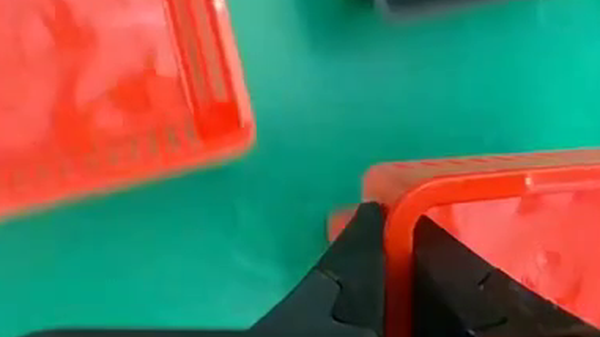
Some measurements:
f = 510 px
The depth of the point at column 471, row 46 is 25.7 cm.
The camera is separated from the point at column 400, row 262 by 8.1 cm.
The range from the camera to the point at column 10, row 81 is 20.7 cm.
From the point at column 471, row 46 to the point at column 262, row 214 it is 13.8 cm.
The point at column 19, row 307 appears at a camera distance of 22.3 cm.
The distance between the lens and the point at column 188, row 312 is 24.1 cm.
